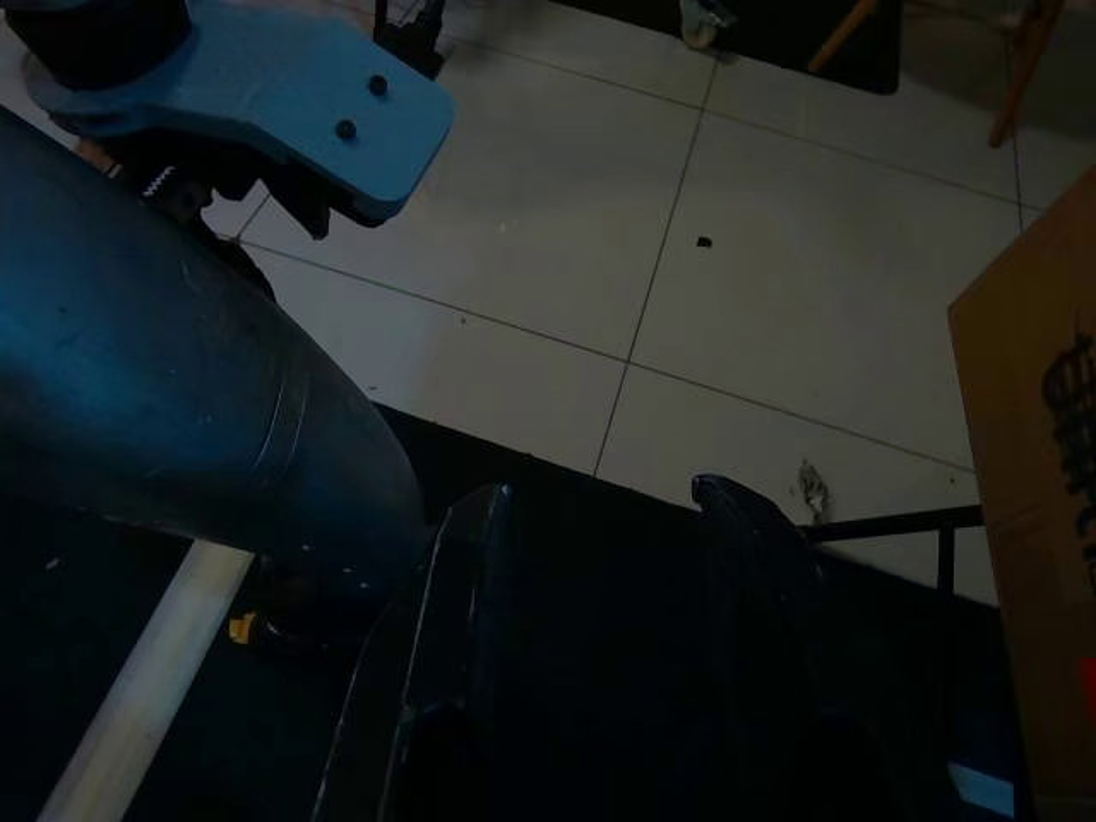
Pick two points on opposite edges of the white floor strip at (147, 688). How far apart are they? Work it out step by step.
Actual size ≈ 7.0 cm
Endpoints: (120, 673), (178, 706)
Size in the image = √((178 − 120)² + (706 − 673)²) = 67 px
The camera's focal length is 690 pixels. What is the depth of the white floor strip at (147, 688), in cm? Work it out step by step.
Distance from the camera = focal length × actual size ÷ size in the image = 690 × 7.0 ÷ 67 = 72.1 cm
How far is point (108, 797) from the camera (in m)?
0.641
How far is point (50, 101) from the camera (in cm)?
19.7
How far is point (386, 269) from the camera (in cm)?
100.7
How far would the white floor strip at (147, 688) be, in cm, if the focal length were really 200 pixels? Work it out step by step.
Distance from the camera = focal length × actual size ÷ size in the image = 200 × 7.0 ÷ 67 = 20.9 cm
